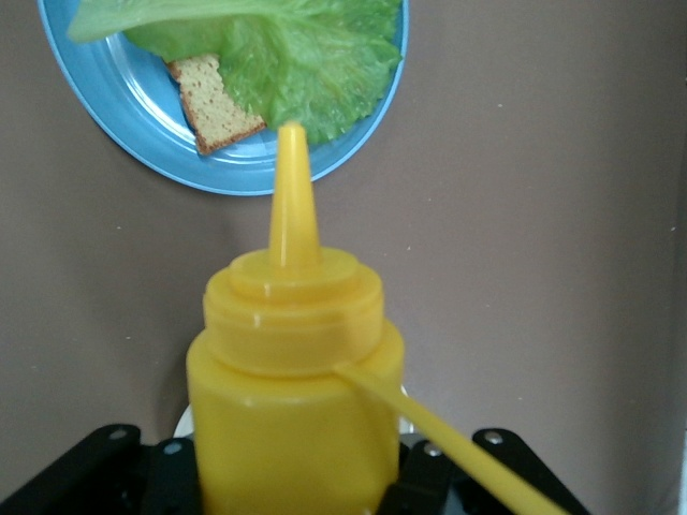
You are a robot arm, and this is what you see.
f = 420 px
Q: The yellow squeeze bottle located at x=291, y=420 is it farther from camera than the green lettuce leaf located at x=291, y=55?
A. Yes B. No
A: B. No
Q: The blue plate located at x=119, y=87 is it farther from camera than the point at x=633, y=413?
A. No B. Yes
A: A. No
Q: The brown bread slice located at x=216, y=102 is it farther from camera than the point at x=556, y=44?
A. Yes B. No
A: B. No
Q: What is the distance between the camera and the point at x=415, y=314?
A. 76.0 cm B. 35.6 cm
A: B. 35.6 cm
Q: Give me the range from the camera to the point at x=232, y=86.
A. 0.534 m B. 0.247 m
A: B. 0.247 m
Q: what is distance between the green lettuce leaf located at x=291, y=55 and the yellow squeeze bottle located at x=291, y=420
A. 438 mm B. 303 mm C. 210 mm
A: C. 210 mm
